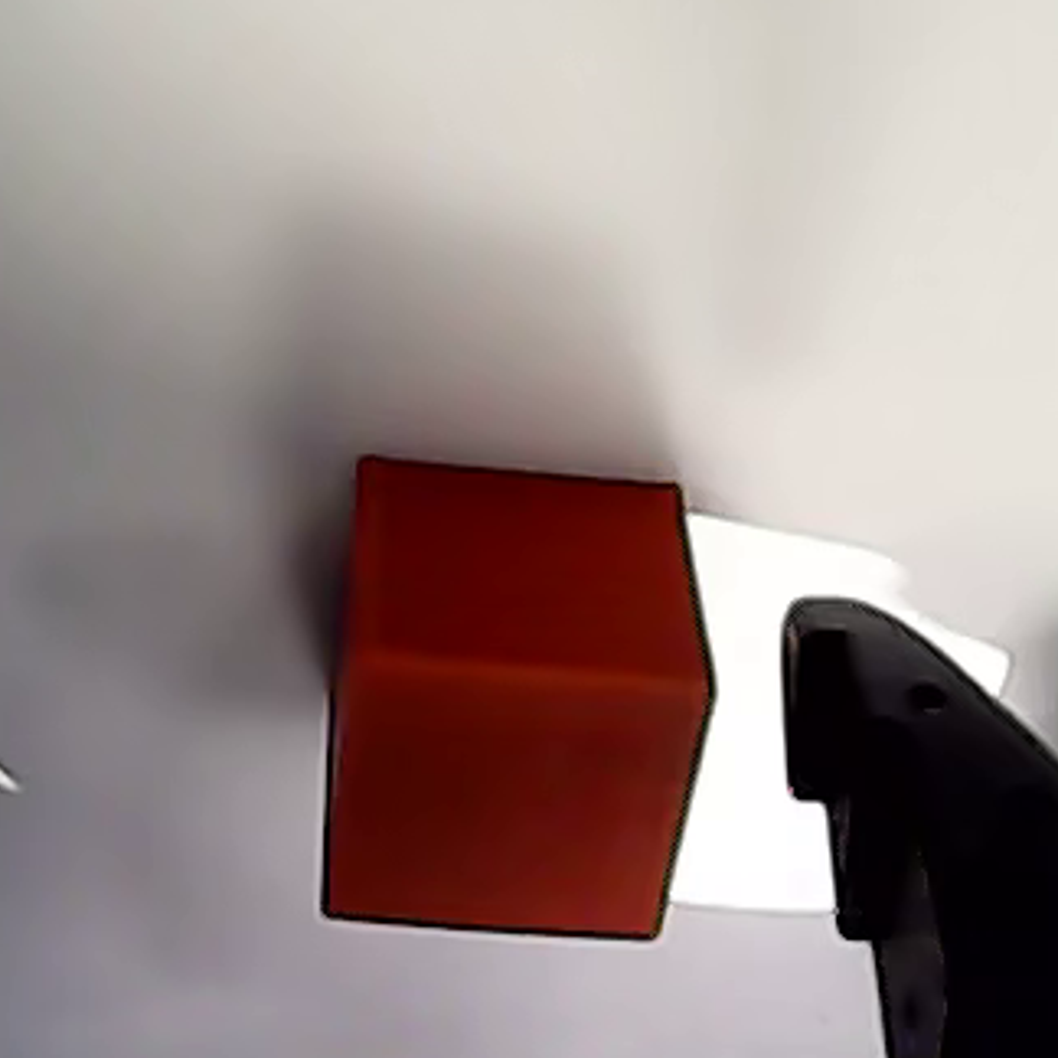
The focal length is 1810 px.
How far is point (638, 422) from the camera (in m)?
0.115
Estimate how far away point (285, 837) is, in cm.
12.9
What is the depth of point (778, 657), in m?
0.124
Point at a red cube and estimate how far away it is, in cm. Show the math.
Pixel: (527, 664)
Endpoints: (338, 687), (706, 718)
Size in the image = √((706 − 338)² + (718 − 687)²) = 369 px
Actual size ≈ 2.1 cm
Distance = focal length × actual size / size in the image = 1810 × 2.1 / 369 = 10.3 cm
